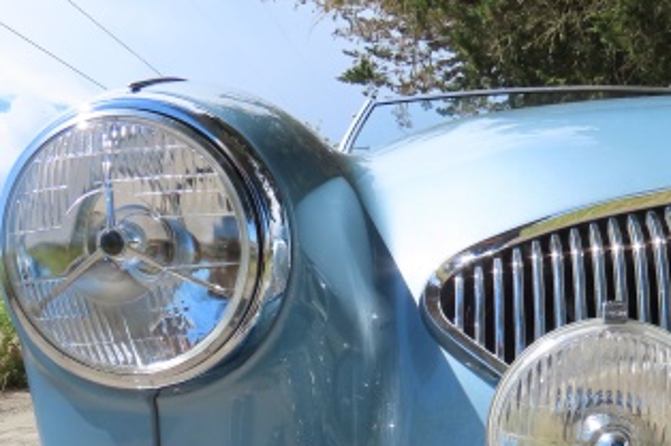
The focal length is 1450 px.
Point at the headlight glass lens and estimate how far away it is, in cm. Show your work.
Location: (129, 248)
Opposite edges: (67, 126), (195, 372)
Size in the image = √((195 − 67)² + (372 − 126)²) = 277 px
True size ≈ 18.6 cm
Depth = focal length × true size / size in the image = 1450 × 18.6 / 277 = 97.4 cm
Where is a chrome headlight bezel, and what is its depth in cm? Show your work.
Location: (251, 233)
Opposite edges: (176, 105), (176, 385)
Size in the image = 385 − 105 = 280 px
True size ≈ 18.9 cm
Depth = focal length × true size / size in the image = 1450 × 18.9 / 280 = 97.9 cm
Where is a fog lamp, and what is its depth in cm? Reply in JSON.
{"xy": [605, 432], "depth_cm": 84.8}
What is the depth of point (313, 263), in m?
1.010
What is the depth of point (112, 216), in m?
0.966
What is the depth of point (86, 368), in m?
0.988
